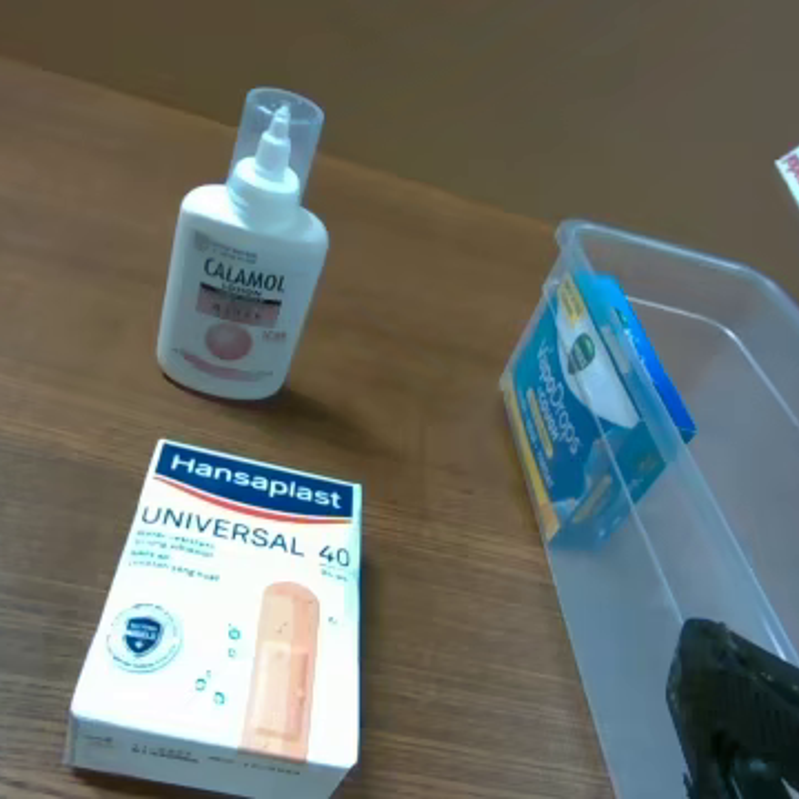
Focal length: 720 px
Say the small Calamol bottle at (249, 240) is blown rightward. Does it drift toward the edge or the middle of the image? The middle
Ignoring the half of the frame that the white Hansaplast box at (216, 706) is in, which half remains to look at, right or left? Right
